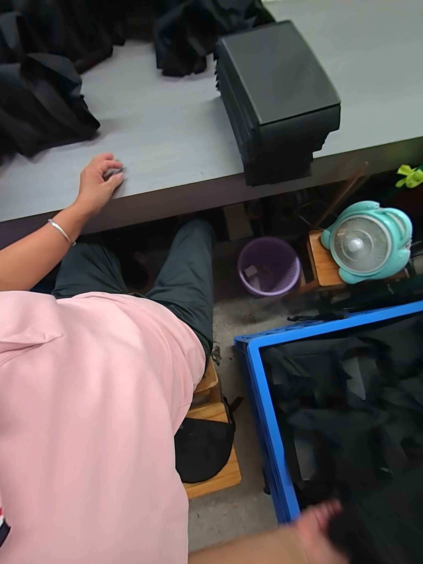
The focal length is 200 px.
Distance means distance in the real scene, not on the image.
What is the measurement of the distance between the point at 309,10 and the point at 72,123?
0.752 meters

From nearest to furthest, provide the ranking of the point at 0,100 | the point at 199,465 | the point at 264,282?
the point at 0,100 < the point at 199,465 < the point at 264,282

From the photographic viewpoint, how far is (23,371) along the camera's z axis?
168 millimetres

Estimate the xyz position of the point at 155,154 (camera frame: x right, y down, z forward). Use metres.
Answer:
(-0.142, -0.326, 0.515)

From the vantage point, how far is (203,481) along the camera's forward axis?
572mm

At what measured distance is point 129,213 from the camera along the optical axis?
21.11 inches

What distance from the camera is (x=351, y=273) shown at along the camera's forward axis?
0.698 metres

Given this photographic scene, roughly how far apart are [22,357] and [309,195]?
1.054 metres

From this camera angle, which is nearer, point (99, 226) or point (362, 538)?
point (362, 538)

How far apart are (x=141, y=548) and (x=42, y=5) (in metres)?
0.954

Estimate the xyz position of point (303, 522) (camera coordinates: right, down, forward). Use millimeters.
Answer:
(157, 411, 345)

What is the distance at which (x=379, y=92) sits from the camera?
56.8cm

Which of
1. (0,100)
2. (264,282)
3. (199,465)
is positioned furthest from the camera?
(264,282)

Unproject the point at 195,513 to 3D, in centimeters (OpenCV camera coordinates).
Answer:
(-7.2, 101.0, 88.1)

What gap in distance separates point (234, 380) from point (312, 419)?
61.7 cm

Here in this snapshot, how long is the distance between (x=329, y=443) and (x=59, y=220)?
2.478 ft

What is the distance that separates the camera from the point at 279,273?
112.8cm

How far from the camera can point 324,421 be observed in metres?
0.482

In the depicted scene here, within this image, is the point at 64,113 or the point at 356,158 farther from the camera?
the point at 356,158

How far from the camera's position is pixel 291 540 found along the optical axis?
32.1 centimetres

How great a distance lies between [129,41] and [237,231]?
72.5 cm

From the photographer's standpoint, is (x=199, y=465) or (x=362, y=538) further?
(x=199, y=465)

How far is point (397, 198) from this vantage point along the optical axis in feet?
2.428
